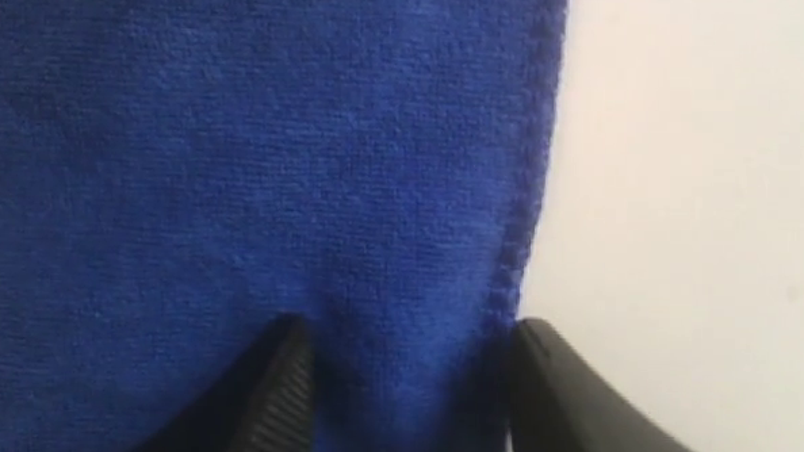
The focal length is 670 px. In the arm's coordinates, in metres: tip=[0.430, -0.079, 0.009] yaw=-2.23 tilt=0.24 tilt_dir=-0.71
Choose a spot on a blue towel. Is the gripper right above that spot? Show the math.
Blue towel: pixel (261, 107)
Spot straight below the gripper: (405, 369)
Gap right in the image ≈ -0.026 m
Gap up in the image ≈ 0.046 m
Image right, in the arm's axes = (cos(yaw), sin(yaw)) = (cos(-2.23), sin(-2.23)) = (-0.612, -0.790)
Image up, in the arm's axes = (-sin(yaw), cos(yaw)) = (0.790, -0.612)
Move = gap right × image right + gap up × image up = -0.026 × (-0.612, -0.790) + 0.046 × (0.790, -0.612) = (0.052, -0.008) m
Target = tip + move = (0.430, -0.079) + (0.052, -0.008) = (0.482, -0.087) m
Length of the move = √(0.052² + (-0.008)²) = 0.053 m
Lined up (within 0.02 m)? 0.053 ≥ 0.02, so no
